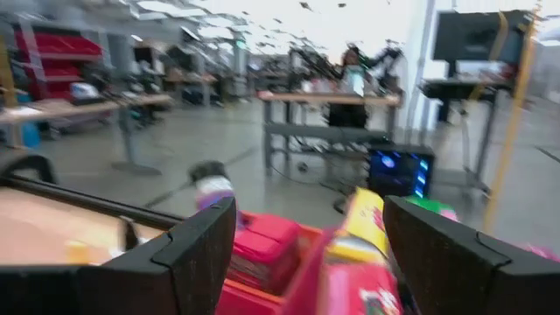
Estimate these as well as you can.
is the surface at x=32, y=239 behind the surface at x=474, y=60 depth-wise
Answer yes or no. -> No
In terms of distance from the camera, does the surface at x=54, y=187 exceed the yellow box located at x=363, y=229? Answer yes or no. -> Yes
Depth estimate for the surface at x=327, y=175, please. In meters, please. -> 2.87
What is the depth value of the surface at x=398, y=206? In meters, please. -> 0.09
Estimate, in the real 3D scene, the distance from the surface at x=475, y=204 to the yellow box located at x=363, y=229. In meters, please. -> 2.58
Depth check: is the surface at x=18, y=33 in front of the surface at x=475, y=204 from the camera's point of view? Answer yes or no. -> No
